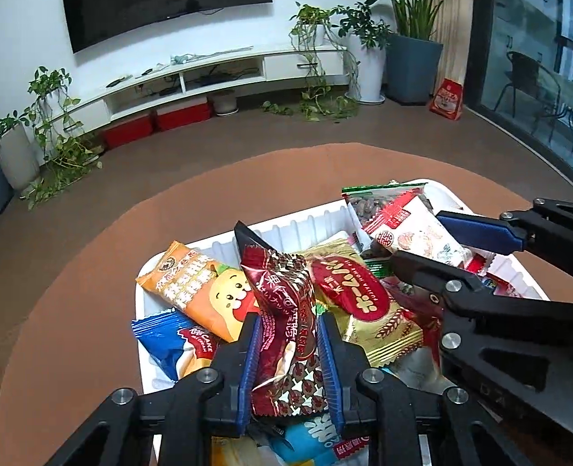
Question: Is it the spot at pixel (335, 103) or the spot at pixel (437, 306) that's closer to the camera?
Answer: spot at pixel (437, 306)

Question: In this picture, how far from the camera is the spot at pixel (161, 110) in centimetres?
Answer: 162.9

Question: I want to know how far the spot at pixel (141, 388) is from the camera. Use centimetres.
Answer: 14.5

Question: If I'm looking through this camera, how far away is the spot at pixel (96, 62) in centimetres?
Answer: 135.6

